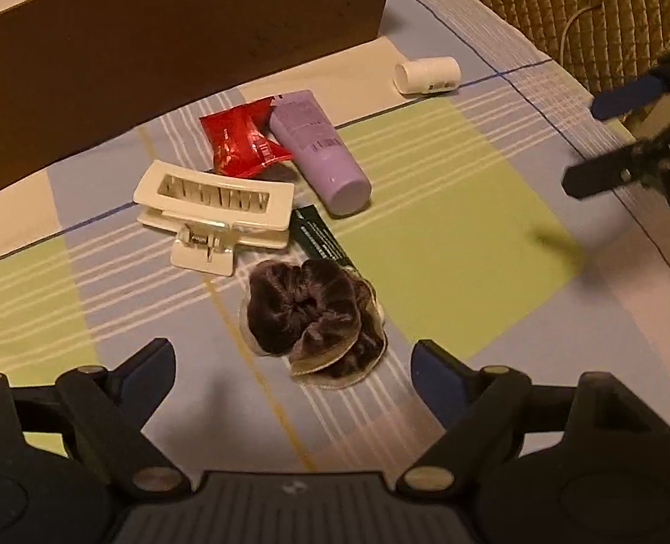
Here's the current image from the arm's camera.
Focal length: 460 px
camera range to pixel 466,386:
4.2 inches
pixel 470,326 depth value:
9.8 inches
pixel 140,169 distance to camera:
10.5 inches
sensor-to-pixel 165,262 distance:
9.5 inches
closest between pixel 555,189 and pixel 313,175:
pixel 313,175
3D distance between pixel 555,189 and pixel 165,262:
10.6 inches
